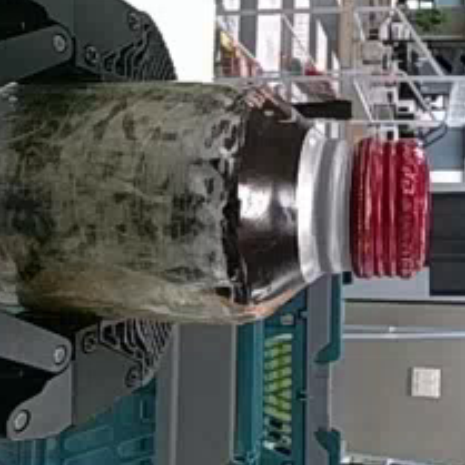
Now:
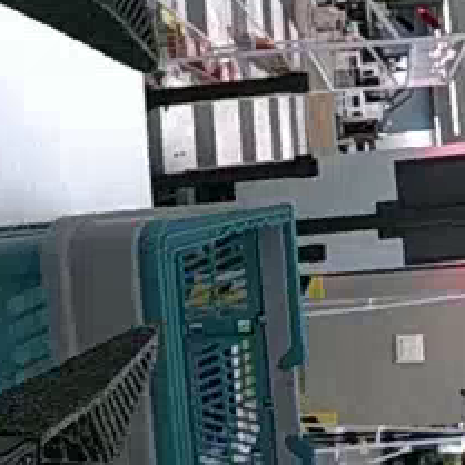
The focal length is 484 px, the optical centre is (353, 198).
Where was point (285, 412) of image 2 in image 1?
[318, 405]
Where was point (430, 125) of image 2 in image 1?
[460, 166]
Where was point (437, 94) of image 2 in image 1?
out of view
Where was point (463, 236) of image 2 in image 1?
out of view
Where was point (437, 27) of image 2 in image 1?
out of view
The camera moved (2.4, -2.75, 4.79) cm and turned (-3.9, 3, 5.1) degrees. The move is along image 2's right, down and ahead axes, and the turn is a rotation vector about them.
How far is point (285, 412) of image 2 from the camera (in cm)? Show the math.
Same point in image 1: (318, 405)
Lens distortion: small
With the camera's turn undone = (318, 405) rotated by (3.9, -3, -5.1) degrees = (310, 371)
Shift in y = 371 - 412 = -41 px
Pixels from centre = 371 - 198 = 173 px
Depth = (focal length * move down - pixels from centre * move ahead) / shift = (484 * (-2.75) - 173 * 4.79) / (-41) = (-1331 - 828.67) / (-41) = -2159.67 / (-41) = 52.7 cm
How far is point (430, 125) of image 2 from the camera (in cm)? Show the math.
Same point in image 1: (460, 166)
Lens distortion: small
With the camera's turn undone = (460, 166) rotated by (3.9, -3, -5.1) degrees = (430, 125)
Shift in x = 430 - 430 = 0 px, too small to triangulate
Depth by eye ≈ 774.2 cm
